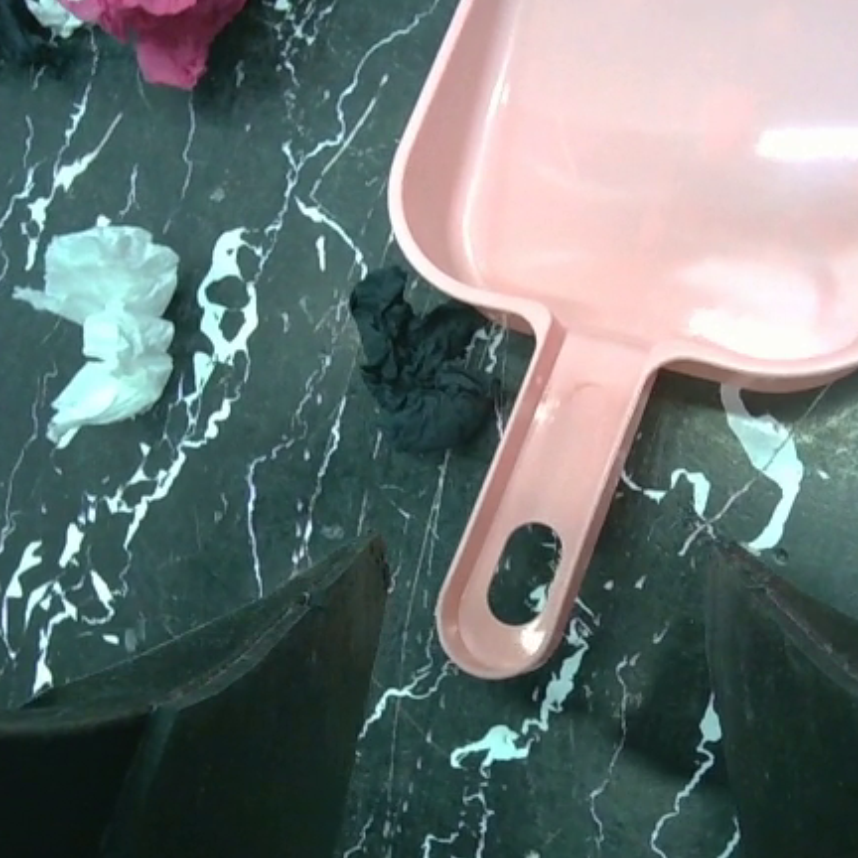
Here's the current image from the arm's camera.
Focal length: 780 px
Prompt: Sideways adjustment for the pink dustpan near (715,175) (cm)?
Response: right by 4.5 centimeters

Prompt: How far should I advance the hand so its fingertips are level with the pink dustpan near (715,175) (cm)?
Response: 10.5 centimeters

